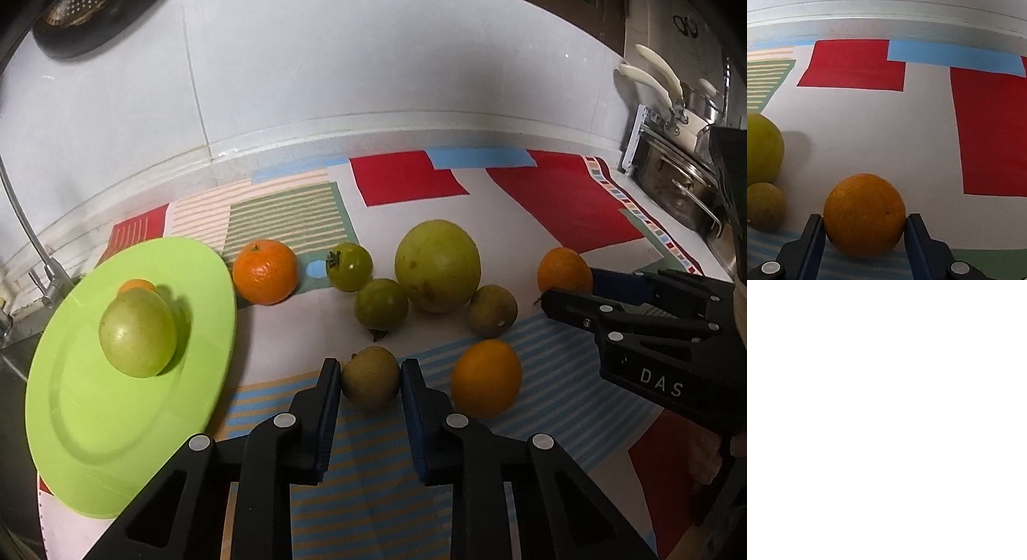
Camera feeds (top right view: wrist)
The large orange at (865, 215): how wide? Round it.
4 cm
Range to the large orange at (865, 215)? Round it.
11 cm
